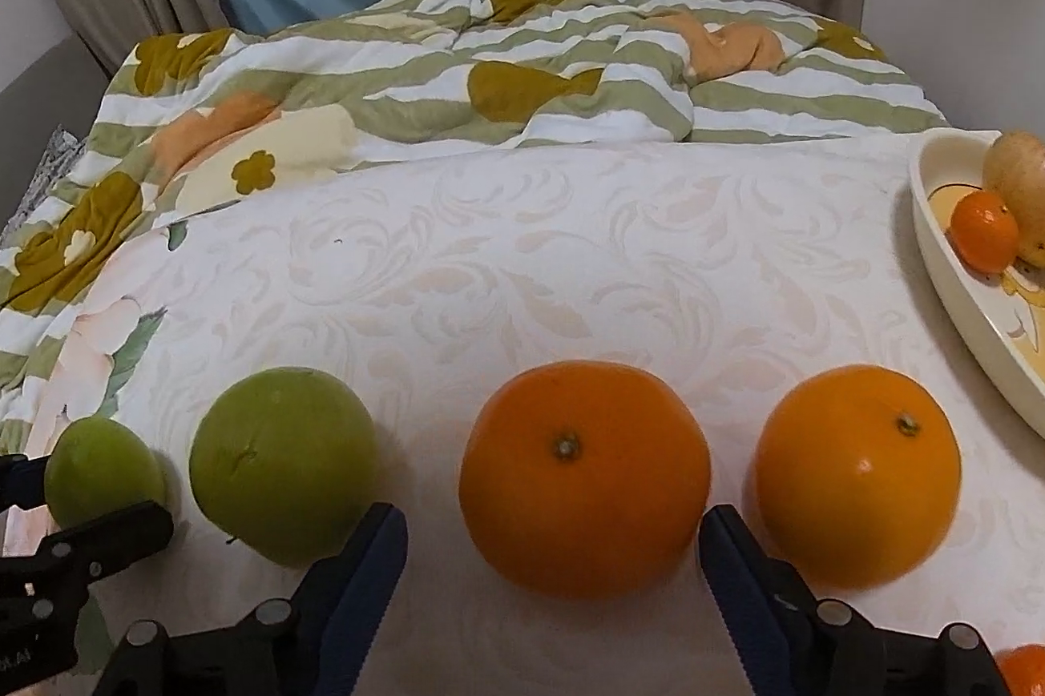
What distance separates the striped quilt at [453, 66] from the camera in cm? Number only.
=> 55.0
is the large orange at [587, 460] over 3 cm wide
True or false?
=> True.
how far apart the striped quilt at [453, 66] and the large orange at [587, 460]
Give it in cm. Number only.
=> 65.0
